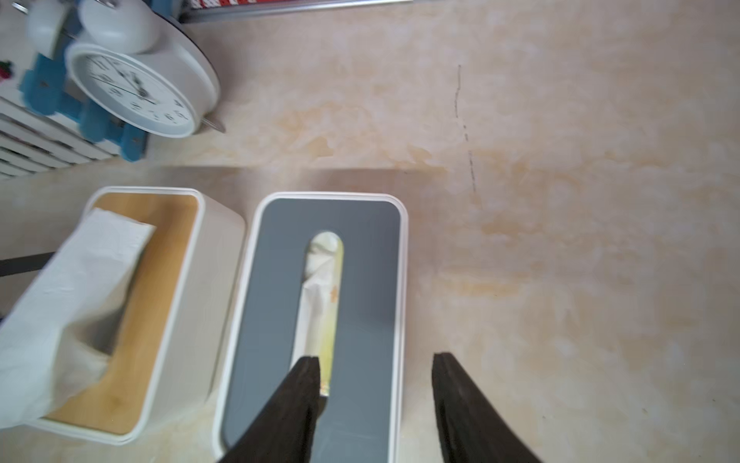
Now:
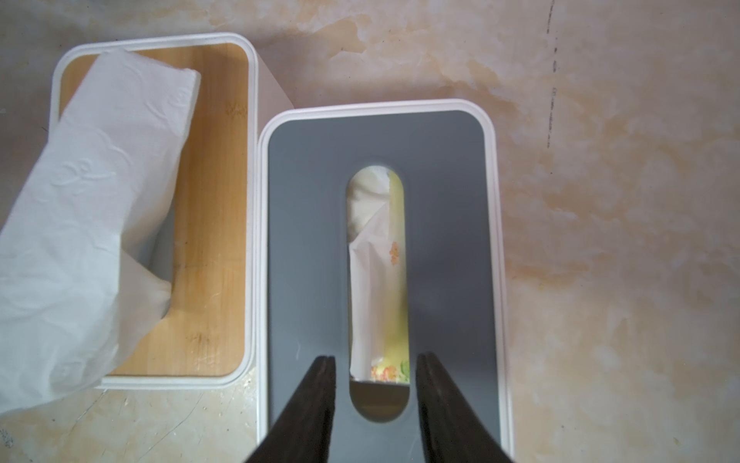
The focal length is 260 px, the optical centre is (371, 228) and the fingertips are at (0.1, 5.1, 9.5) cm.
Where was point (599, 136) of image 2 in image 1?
[509, 176]
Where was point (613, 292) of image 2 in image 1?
[553, 290]
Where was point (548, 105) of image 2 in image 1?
[468, 163]
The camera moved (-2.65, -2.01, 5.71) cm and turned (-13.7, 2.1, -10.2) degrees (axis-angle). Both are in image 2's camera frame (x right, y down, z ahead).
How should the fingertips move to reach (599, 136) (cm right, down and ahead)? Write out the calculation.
In image 1: (509, 176)
Lens distortion: small
With the camera's turn undone = (509, 176) rotated by (13.7, -2.1, 10.2) degrees = (519, 136)
Disparity in x = 519 - 599 = -80 px
Pixels from centre = 519 - 371 = 148 px
Depth = (focal length * move right - pixels from centre * move ahead) / disparity = (260 * (-2.65) - 148 * 5.71) / (-80) = (-689 - 845.08) / (-80) = -1534.08 / (-80) = 19.2 cm
Right of the camera ≈ 16.9 cm
Down from the camera ≈ -6.3 cm
Offset = (right, down, depth) - fingertips = (16.9, -6.3, 19.2) - (0.1, 5.1, 9.5) = (16.8, -11.4, 9.7) cm
Between the fingers? no
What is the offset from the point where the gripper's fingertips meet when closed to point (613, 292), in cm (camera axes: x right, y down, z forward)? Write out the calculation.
In image 1: (553, 290)
Lens distortion: small
With the camera's turn undone = (553, 290) rotated by (13.7, -2.1, 10.2) degrees = (525, 255)
Disparity in x = 525 - 613 = -88 px
Pixels from centre = 525 - 371 = 154 px
Depth = (focal length * move right - pixels from centre * move ahead) / disparity = (260 * (-2.65) - 154 * 5.71) / (-88) = (-689 - 879.34) / (-88) = -1568.34 / (-88) = 17.8 cm
Right of the camera ≈ 16.6 cm
Down from the camera ≈ 4.1 cm
Offset = (right, down, depth) - fingertips = (16.6, 4.1, 17.8) - (0.1, 5.1, 9.5) = (16.5, -1.0, 8.3) cm
Between the fingers? no
